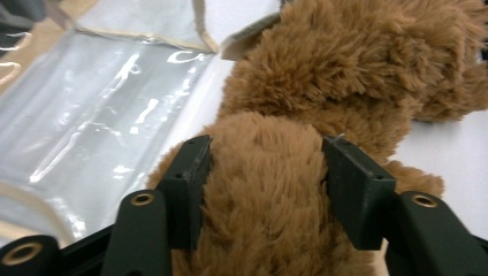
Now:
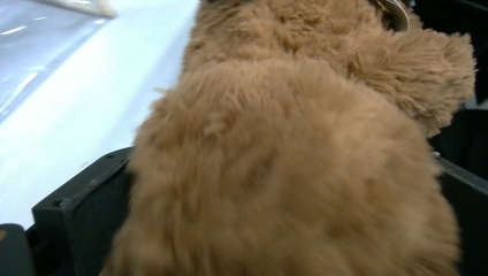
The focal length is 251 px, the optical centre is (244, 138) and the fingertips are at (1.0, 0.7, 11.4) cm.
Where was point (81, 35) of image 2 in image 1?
[193, 74]
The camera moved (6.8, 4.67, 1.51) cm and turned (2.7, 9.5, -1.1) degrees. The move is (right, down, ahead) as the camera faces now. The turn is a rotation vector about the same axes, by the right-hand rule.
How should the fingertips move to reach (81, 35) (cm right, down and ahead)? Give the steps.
Match in image 1: (193, 74)
Lens distortion: small
With the camera's turn undone = (193, 74) rotated by (-2.7, -9.5, 1.1) degrees = (150, 82)
Parallax in x = 150 - 81 = 69 px
Pixels from centre = 150 - 244 = -94 px
Depth = (focal length * move right - pixels from centre * move ahead) / parallax = (251 * 6.8 - (-94) * 1.51) / 69 = (1706.8 - (-141.94)) / 69 = 1848.74 / 69 = 26.8 cm
Right of the camera ~ -17.6 cm
Down from the camera ~ -11.2 cm
Offset = (right, down, depth) - fingertips = (-17.6, -11.2, 26.8) - (1.0, 0.7, 11.4) = (-18.6, -11.9, 15.4) cm
Between the fingers? no
